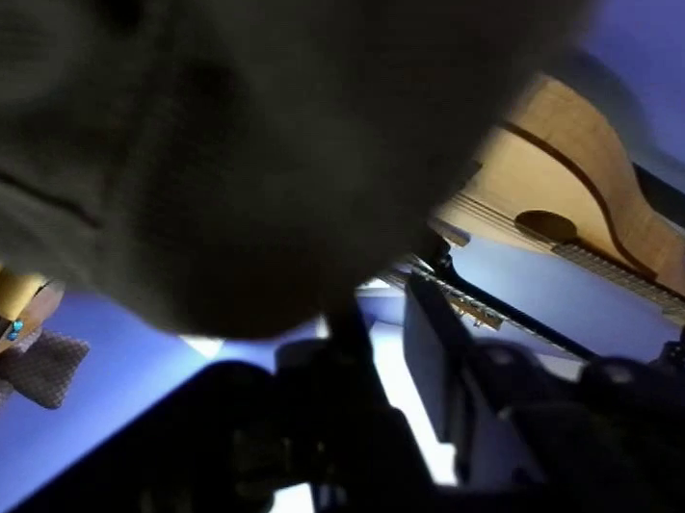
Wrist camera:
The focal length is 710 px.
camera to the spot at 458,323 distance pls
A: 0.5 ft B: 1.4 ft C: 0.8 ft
A: 0.5 ft

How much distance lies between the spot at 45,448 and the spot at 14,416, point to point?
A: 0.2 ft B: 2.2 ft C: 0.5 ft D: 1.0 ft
D: 1.0 ft

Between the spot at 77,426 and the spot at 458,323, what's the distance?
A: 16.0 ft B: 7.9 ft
A: 16.0 ft

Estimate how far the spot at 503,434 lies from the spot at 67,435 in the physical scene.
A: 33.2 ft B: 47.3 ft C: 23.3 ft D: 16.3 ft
D: 16.3 ft

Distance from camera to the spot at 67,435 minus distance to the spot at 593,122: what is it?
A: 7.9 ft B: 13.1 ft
B: 13.1 ft

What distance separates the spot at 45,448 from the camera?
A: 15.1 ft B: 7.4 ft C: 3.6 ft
A: 15.1 ft

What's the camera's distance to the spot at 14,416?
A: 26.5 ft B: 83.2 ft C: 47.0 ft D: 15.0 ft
D: 15.0 ft

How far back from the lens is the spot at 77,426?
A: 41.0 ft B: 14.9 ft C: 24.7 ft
B: 14.9 ft

